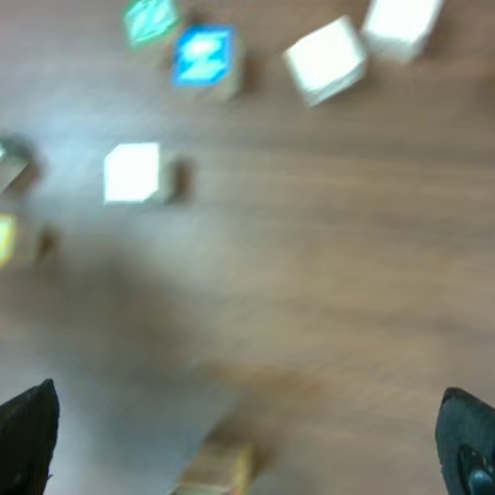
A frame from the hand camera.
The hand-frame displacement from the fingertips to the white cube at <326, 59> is 0.044 m right, 0.063 m up and 0.206 m forward.
